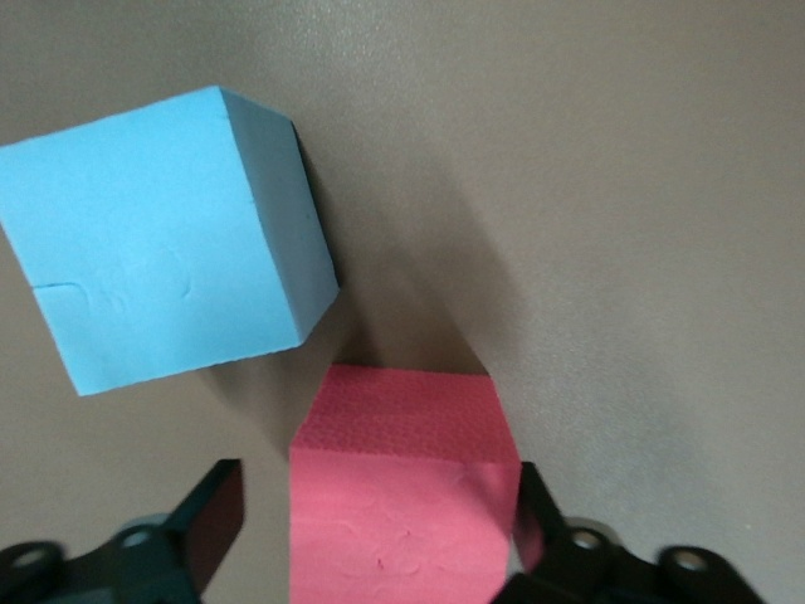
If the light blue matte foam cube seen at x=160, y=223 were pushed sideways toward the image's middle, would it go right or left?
Right.
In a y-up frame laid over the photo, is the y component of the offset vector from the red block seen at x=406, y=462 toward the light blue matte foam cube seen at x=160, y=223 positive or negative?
Positive.
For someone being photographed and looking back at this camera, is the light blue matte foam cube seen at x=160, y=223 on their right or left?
Right.
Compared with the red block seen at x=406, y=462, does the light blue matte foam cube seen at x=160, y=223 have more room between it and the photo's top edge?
No.
